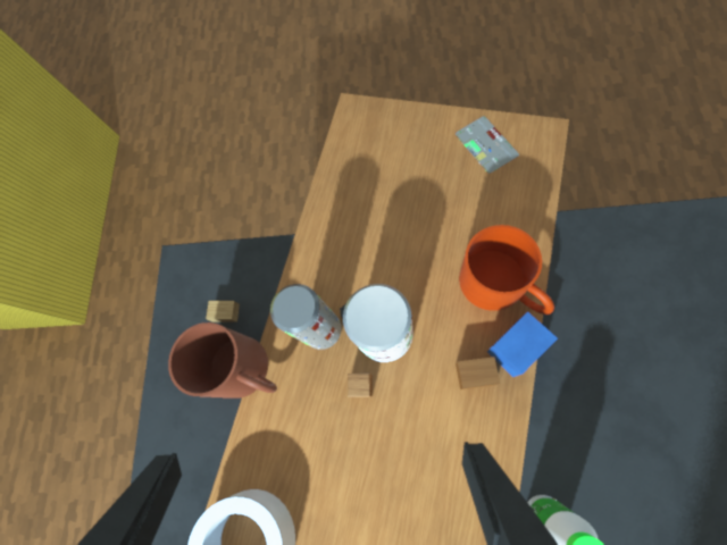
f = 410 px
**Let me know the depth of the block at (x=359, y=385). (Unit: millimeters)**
495

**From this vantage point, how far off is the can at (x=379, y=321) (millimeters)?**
432

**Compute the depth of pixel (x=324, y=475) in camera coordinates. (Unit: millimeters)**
494

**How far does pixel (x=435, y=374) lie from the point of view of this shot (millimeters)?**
514

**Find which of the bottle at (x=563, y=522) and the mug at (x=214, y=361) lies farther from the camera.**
mug

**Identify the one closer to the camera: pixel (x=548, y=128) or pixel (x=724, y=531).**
pixel (x=724, y=531)

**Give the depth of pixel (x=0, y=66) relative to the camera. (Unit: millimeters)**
1153

